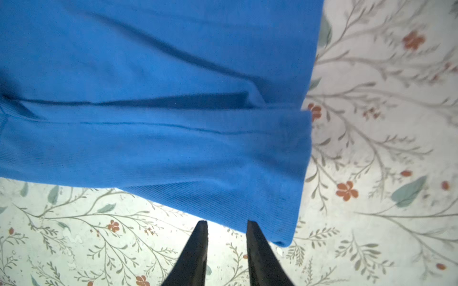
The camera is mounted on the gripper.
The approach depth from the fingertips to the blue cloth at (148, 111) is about 3 inches.
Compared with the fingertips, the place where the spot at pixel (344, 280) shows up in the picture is lower.
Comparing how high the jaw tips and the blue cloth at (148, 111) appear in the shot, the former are lower.
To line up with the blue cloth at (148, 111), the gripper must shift left.
